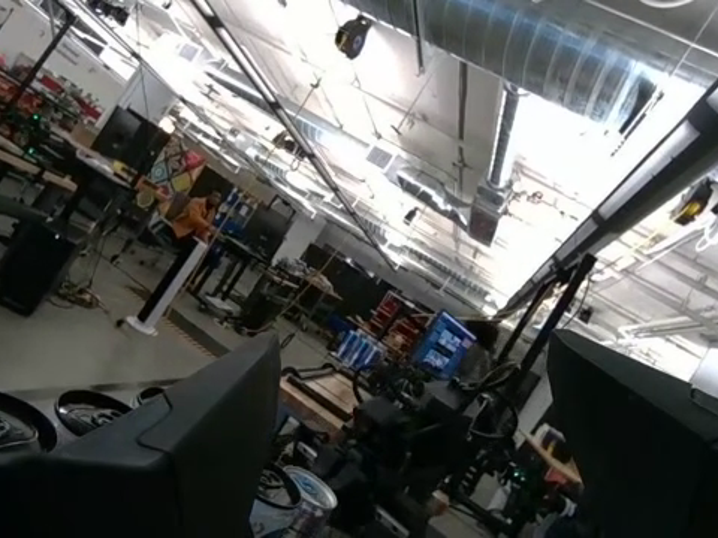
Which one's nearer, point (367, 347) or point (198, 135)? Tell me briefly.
Point (367, 347) is the nearer one.

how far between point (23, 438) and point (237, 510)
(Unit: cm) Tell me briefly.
The distance is about 19 cm.

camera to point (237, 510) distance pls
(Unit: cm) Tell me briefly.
Point (237, 510) sits about 8 cm away.

